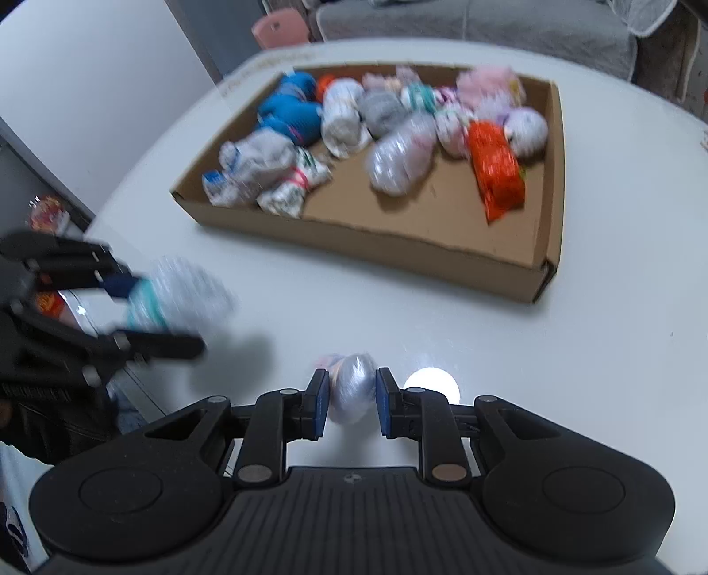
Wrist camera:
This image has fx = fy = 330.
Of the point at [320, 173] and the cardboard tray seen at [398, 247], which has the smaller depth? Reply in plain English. Of the point at [320, 173] and the cardboard tray seen at [398, 247], the camera is closer to the cardboard tray seen at [398, 247].
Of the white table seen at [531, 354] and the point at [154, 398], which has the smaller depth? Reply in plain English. Of the white table seen at [531, 354] and the point at [154, 398], the camera is closer to the white table seen at [531, 354].
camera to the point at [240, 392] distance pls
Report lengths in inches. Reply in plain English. The point at [240, 392] sits 7.9 in from the camera.
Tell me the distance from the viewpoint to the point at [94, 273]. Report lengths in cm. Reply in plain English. From where the picture was taken, the point at [94, 273] is about 15.6 cm away.
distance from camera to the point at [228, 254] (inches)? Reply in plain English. Relative to the camera, the point at [228, 254] sits at a depth of 10.0 in.
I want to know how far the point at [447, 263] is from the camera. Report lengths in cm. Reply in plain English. Measured from the camera, the point at [447, 263] is 17.0 cm away.
